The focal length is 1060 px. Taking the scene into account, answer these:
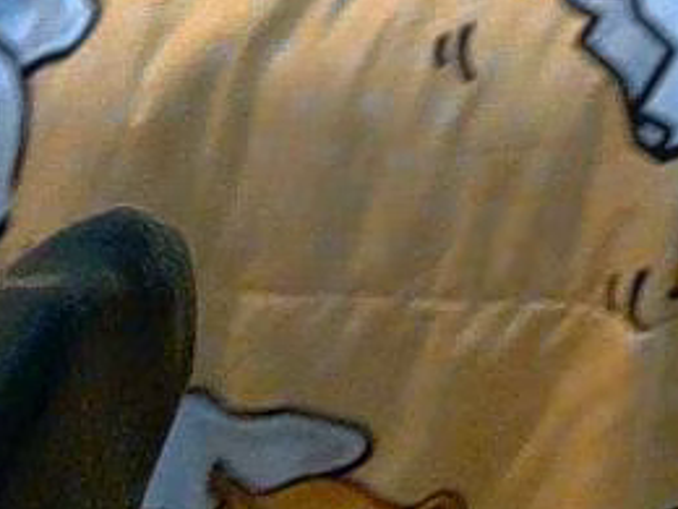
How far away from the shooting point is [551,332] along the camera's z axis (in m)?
0.456

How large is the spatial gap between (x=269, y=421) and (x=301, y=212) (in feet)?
0.373

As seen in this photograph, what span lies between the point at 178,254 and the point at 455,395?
38.9 cm

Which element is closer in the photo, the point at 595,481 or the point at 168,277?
the point at 168,277

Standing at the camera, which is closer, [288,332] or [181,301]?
[181,301]

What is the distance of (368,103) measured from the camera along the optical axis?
0.428 meters

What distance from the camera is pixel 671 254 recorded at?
42.2 cm

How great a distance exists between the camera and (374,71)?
1.399ft

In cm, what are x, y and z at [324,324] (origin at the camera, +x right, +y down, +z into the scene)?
(-0.5, 3.0, 47.7)

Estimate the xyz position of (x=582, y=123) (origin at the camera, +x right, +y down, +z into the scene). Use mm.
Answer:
(98, -52, 416)

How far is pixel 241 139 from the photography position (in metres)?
0.440

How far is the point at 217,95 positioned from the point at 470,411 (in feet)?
0.595

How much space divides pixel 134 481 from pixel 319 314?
38.1 centimetres

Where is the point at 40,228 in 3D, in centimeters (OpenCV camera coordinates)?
(-12.3, -1.2, 46.2)

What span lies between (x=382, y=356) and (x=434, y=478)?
7.5 centimetres

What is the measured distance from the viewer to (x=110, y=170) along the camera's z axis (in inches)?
17.56

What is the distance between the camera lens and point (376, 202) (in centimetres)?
44.3

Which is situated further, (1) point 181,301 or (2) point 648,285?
(2) point 648,285

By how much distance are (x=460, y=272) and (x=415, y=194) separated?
0.041m

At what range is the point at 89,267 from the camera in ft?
0.282

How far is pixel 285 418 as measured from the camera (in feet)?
1.675

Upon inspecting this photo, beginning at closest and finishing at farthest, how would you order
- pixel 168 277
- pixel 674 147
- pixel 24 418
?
1. pixel 24 418
2. pixel 168 277
3. pixel 674 147

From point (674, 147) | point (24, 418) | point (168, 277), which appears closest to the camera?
point (24, 418)
